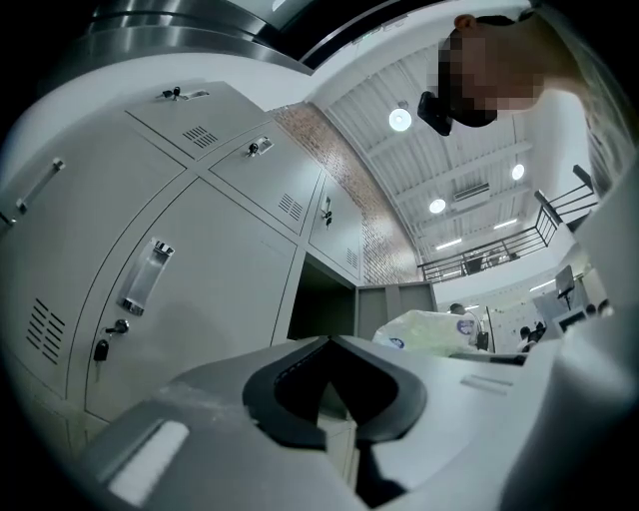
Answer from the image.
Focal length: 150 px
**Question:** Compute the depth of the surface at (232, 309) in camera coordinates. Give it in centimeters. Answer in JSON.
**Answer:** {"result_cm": 21.1}

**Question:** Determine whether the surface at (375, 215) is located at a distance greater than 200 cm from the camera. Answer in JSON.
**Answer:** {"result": true}

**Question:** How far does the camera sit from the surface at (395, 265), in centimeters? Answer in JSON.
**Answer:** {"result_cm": 243.0}

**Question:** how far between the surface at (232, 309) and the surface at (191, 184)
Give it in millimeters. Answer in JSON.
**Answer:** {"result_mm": 239}

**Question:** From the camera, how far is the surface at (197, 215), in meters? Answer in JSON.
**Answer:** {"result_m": 0.209}

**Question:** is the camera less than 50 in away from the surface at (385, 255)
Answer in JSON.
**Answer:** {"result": false}

